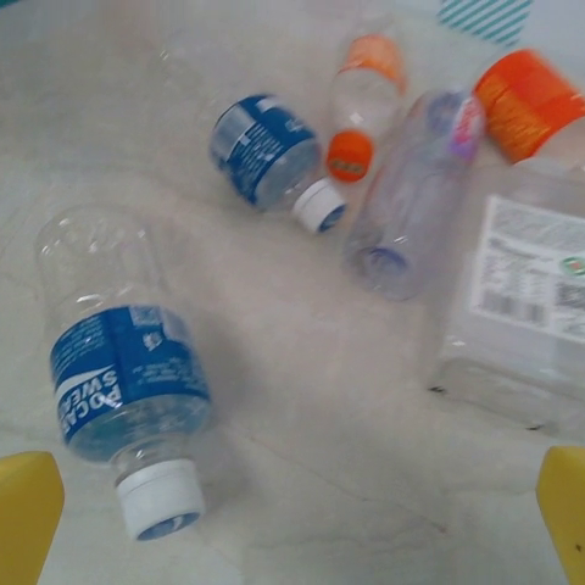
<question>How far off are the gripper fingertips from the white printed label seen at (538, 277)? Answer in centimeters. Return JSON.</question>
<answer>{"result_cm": 19.0}</answer>
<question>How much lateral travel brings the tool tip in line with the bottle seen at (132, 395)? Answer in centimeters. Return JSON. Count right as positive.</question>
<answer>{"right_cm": -6.3}</answer>
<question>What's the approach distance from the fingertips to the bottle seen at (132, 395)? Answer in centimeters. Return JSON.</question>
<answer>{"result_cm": 8.0}</answer>
